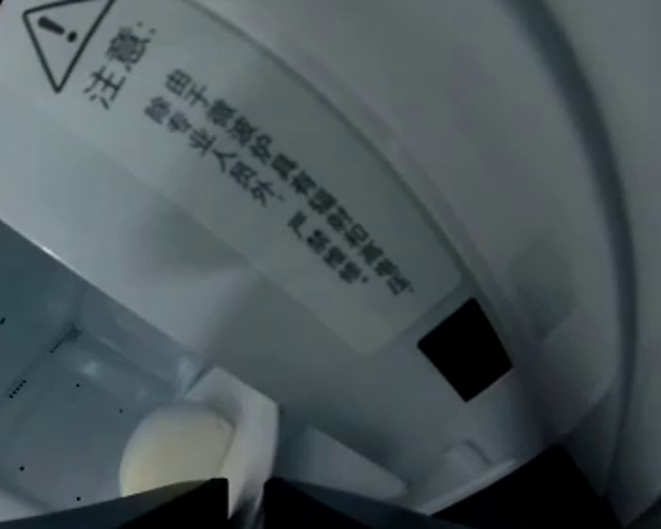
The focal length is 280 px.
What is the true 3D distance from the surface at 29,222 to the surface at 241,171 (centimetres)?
3.3
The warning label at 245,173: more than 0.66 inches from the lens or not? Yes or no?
Yes
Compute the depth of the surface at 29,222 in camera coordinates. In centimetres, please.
2.8
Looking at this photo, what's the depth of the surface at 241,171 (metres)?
0.033
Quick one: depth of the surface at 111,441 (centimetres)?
21.0
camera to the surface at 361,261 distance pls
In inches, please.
1.6
